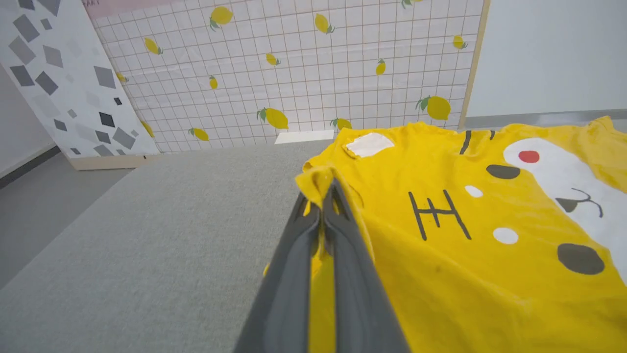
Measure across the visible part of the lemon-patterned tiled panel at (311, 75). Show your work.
Real span ≈ 125.0 cm
Edge pixels: (123, 75), (473, 75)
Span in pixels = 473 − 123 = 350 px
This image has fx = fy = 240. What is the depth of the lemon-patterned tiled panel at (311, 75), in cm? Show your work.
Depth = focal length × real span ÷ span in pixels = 240 × 125.0 ÷ 350 = 85.7 cm
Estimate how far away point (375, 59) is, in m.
0.778
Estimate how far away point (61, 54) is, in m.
0.846
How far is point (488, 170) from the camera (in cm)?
27.5
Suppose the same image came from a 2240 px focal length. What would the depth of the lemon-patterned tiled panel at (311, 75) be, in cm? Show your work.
Depth = focal length × real span ÷ span in pixels = 2240 × 125.0 ÷ 350 = 800.0 cm
